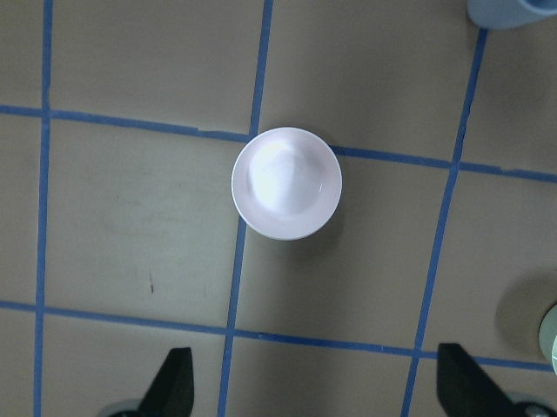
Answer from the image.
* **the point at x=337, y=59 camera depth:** 45.9 cm
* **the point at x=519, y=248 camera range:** 49.2 cm
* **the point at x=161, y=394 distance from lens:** 11.4 cm
